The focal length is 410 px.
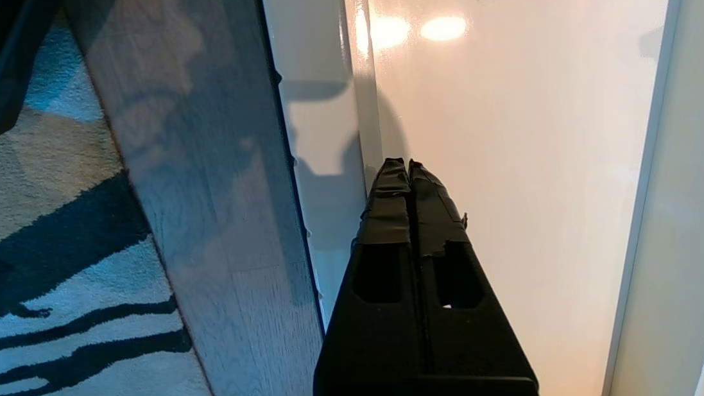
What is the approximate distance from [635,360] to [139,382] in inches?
24.96

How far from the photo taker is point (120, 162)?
49.4 cm

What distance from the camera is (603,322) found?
0.292 meters

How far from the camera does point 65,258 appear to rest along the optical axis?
0.526 meters

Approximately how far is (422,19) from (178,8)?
35.8 centimetres

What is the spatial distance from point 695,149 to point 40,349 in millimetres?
750

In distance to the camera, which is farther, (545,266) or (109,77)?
(109,77)

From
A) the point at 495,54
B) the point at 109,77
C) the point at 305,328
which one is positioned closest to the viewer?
the point at 495,54

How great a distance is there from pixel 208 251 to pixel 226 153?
0.142m

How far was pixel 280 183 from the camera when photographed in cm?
54.2

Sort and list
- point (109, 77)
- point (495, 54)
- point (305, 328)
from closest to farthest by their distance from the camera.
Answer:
point (495, 54)
point (109, 77)
point (305, 328)

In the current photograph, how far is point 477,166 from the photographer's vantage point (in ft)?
0.736

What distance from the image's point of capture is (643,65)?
218mm

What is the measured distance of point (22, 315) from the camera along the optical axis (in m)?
0.547

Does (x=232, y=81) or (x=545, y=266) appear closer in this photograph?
(x=545, y=266)

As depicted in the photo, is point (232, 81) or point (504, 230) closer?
point (504, 230)

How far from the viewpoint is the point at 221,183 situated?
0.528 m

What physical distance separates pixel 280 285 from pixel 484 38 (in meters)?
0.483

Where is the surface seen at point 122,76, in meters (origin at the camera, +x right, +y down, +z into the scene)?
(-0.256, -0.136, 0.464)

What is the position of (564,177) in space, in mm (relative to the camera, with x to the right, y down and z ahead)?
(125, -12, 238)

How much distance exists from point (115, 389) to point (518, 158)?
662 mm

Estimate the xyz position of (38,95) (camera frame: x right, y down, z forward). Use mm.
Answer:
(-341, -111, 451)

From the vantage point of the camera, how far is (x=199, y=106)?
0.488 meters
